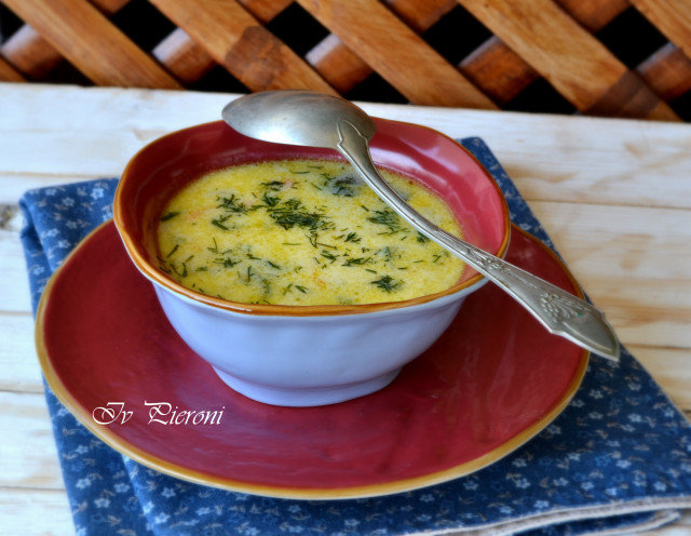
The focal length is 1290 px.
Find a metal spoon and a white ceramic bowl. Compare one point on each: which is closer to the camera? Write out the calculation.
Metal spoon: pixel (355, 146), depth ≈ 53.9 cm
White ceramic bowl: pixel (306, 331), depth ≈ 44.2 cm
Comparison: 44.2 < 53.9
Answer: white ceramic bowl
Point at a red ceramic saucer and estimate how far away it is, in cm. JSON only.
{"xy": [300, 442], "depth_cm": 46.4}
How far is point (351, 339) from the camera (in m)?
0.450
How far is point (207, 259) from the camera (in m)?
0.496
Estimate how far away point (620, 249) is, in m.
0.627
